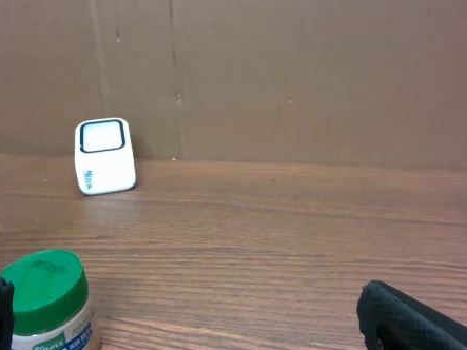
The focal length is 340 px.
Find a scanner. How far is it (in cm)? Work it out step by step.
Location: (105, 157)
Edge pixels: (73, 160), (133, 152)
Size in pixels = sqrt((133 - 73)^2 + (160 - 152)^2) = 61 px
Physical size: about 9.2 cm
Depth = focal length * physical size / size in pixels = 340 * 9.2 / 61 = 51.3 cm
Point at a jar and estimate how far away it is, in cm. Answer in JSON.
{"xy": [50, 304], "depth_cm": 23.3}
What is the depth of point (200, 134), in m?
0.64
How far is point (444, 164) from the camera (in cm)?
56.7
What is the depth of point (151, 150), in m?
0.67
